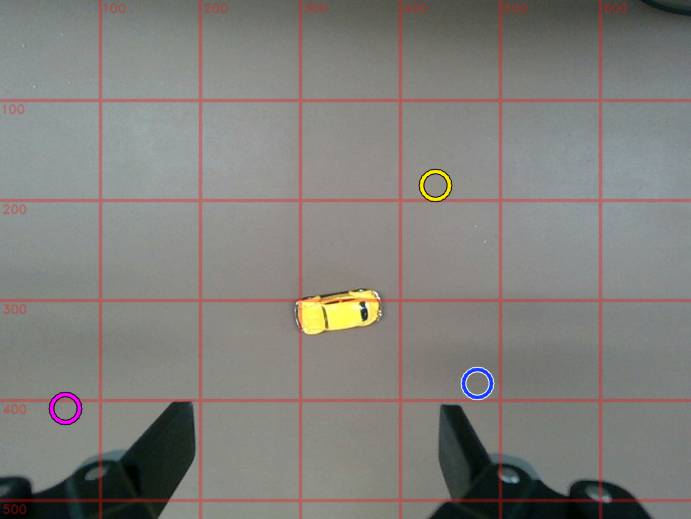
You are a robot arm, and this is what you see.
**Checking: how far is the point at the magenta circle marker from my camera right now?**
57.7 cm

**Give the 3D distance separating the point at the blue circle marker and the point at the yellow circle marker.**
26.8 cm

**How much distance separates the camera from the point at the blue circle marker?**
55.7 cm

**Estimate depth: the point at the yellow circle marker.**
52.9 cm

